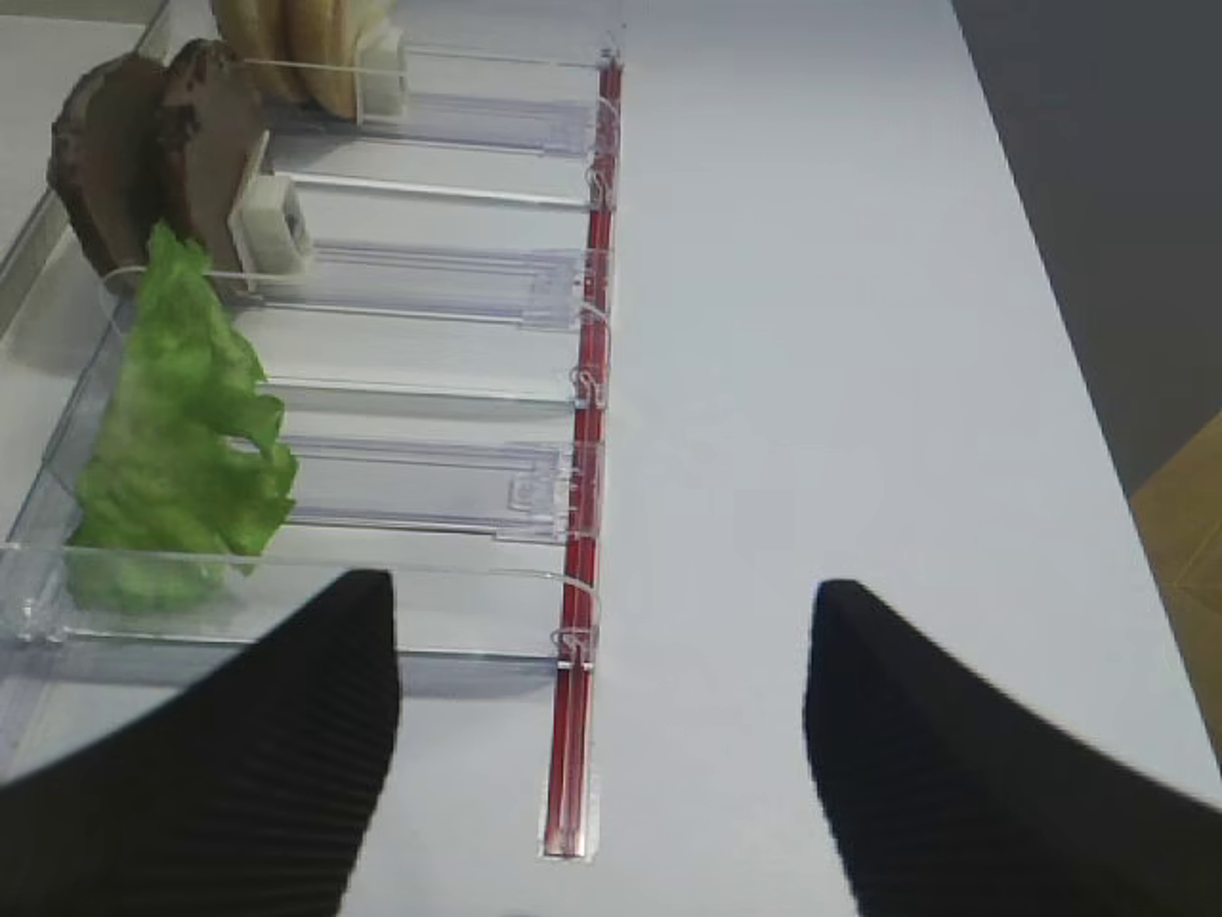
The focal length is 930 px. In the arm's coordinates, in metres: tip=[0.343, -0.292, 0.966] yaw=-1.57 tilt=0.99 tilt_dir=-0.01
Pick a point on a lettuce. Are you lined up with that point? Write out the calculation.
Lettuce: at (188, 472)
Where the gripper would land, going straight down: (604, 873)
Error right in the picture ≈ -0.122 m
Error up in the picture ≈ 0.096 m
Picture right, in the arm's axes = (cos(yaw), sin(yaw)) = (cos(-1.57), sin(-1.57)) = (0.001, -1.000)
Picture up, in the arm's axes = (-sin(yaw), cos(yaw)) = (1.000, 0.001)
Move = error right × picture right + error up × picture up = -0.122 × (0.001, -1.000) + 0.096 × (1.000, 0.001) = (0.096, 0.122) m
New position = tip + move = (0.343, -0.292) + (0.096, 0.122) = (0.439, -0.170) m
Length of the move = √(0.096² + 0.122²) = 0.155 m
Lined up (within 0.02 m)? 0.155 ≥ 0.02, so no
